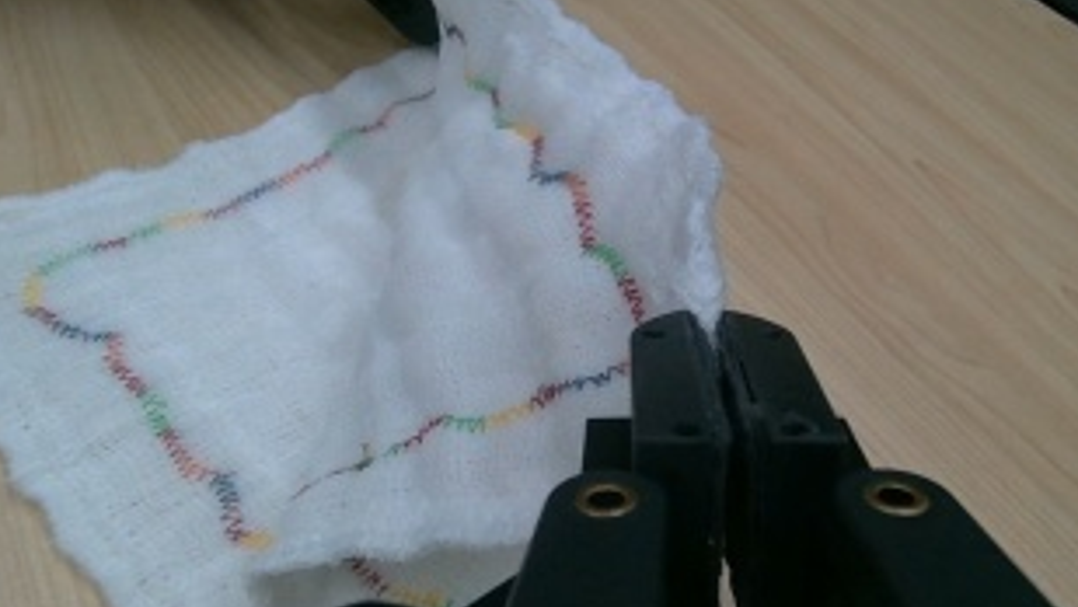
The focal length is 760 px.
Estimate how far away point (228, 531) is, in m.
0.181
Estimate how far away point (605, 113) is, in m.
0.175
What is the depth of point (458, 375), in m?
0.187
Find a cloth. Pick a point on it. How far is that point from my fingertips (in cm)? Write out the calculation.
Where the fingertips would meet: at (704, 364), depth ~ 11.2 cm
Cloth: at (273, 343), depth ~ 21.4 cm
Ahead = object depth - fingertip depth = 21.4 - 11.2 = 10.2 cm
Right of the fingertips ~ -11.4 cm
Down from the fingertips ~ 0.0 cm
Total distance = sqrt(ahead**2 + right**2 + down**2) = sqrt(10.2**2 + (-11.4)**2 + 0.0**2) = 15.3 cm
